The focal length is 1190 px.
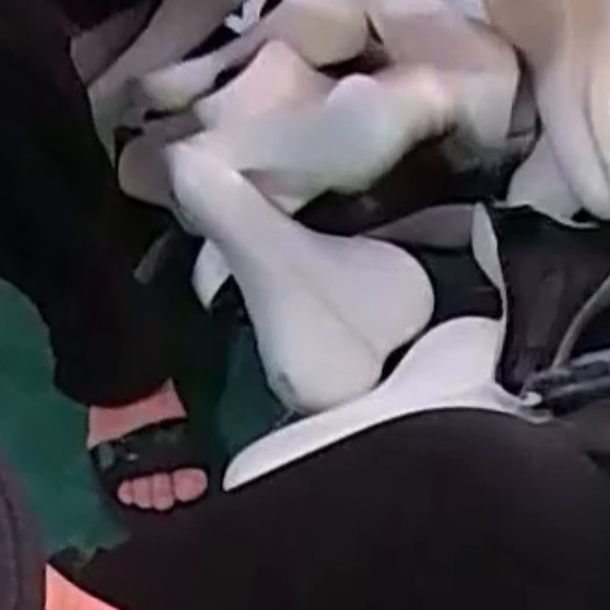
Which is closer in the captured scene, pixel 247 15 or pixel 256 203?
pixel 256 203

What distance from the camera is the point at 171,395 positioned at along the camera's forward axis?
0.896 m

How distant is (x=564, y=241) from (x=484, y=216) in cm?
6.8

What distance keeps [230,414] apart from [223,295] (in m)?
0.114

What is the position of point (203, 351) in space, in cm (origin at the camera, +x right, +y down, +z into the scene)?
(-8.9, 4.1, 104.2)

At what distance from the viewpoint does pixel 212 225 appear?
96.2 cm

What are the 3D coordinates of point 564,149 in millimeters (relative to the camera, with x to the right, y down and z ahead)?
(220, -130, 1027)

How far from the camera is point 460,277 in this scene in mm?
1036

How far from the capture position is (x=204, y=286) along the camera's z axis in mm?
1009

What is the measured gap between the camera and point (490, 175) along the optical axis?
1.056 meters

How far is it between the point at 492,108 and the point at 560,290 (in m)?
0.165

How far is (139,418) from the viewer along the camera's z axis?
0.899 meters

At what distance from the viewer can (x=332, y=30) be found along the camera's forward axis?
3.241 feet

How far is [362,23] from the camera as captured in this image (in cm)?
101.6

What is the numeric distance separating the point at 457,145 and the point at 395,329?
15.7cm

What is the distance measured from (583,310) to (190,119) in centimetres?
35.3

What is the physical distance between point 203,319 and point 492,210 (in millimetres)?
261

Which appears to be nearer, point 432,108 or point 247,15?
point 432,108

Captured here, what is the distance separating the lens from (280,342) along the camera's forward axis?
1004mm

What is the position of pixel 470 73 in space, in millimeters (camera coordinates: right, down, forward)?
(132, -184, 978)
